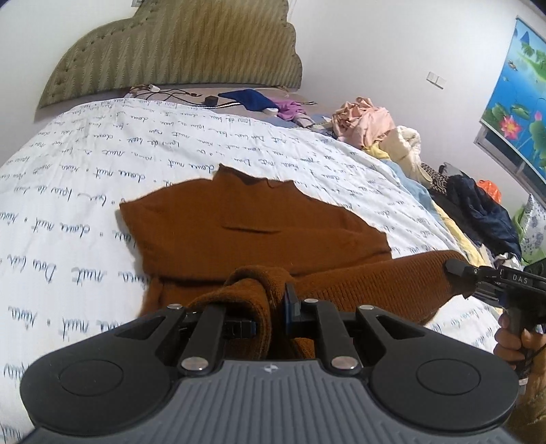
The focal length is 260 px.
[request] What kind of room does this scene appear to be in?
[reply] It appears to be a bedroom, with a bed filling much of the view.
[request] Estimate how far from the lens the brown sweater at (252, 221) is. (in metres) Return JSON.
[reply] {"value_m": 0.395}
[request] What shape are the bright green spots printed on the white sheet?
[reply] The small marks printed on the white sheet are dark, not bright green.
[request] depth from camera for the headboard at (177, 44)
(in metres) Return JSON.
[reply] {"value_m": 0.910}
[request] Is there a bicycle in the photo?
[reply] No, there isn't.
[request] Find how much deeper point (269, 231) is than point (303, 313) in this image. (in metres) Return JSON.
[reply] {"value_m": 0.287}
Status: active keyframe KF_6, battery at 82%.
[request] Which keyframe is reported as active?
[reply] KF_6
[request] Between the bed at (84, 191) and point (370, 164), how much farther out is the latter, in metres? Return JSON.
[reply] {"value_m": 0.472}
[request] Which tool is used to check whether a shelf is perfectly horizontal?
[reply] A spirit level
